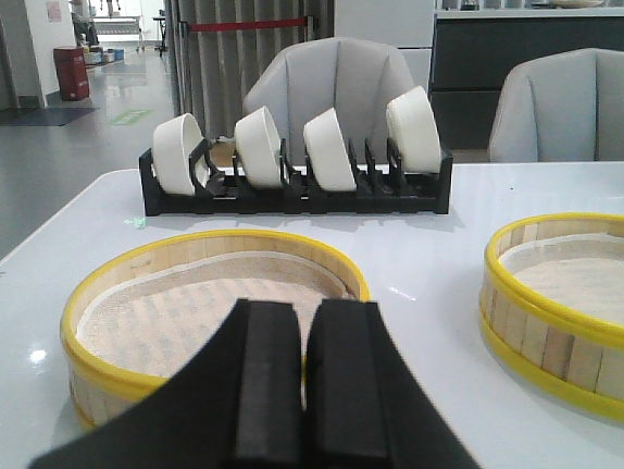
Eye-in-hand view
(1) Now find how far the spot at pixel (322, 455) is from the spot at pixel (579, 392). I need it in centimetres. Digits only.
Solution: 34.8
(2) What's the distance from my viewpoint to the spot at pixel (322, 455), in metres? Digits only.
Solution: 0.074
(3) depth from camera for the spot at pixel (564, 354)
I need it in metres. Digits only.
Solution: 0.366
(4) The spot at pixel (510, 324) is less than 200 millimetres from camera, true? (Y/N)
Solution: N
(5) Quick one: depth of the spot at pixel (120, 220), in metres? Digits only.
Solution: 0.691
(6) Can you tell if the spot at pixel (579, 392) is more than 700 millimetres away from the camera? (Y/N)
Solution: N
